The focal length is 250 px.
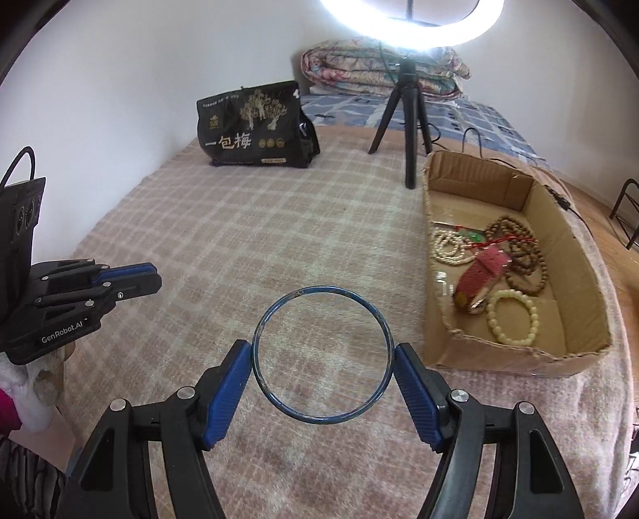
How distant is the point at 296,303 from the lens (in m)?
0.22

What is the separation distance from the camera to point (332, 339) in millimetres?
192

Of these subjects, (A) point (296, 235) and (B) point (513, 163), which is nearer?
(A) point (296, 235)

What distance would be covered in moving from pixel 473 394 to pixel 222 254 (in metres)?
0.28

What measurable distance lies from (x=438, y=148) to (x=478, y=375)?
44.7 cm

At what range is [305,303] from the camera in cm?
21.8

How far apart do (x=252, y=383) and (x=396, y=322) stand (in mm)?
125

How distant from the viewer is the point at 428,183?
1.029 feet

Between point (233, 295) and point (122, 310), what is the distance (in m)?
0.16

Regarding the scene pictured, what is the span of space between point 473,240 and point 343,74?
1.07 meters

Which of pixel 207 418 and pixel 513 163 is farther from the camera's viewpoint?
pixel 513 163

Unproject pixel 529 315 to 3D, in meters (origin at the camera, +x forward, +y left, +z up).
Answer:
(0.169, -0.196, -0.047)

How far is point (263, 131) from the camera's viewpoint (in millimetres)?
391

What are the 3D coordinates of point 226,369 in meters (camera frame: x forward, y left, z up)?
(0.088, 0.037, -0.043)

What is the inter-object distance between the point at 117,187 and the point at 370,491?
2.305ft

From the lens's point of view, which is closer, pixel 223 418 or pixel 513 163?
pixel 223 418

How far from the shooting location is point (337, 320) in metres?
0.20

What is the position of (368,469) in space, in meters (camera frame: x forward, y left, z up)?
(0.119, -0.032, -0.136)

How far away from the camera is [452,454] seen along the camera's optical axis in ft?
0.14

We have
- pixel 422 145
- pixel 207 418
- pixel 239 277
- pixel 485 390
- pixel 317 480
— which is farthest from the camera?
pixel 422 145

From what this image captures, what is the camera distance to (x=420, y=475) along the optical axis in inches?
4.31

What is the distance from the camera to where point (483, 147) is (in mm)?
500

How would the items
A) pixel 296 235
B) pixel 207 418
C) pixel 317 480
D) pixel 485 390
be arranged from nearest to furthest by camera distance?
pixel 207 418 → pixel 317 480 → pixel 485 390 → pixel 296 235
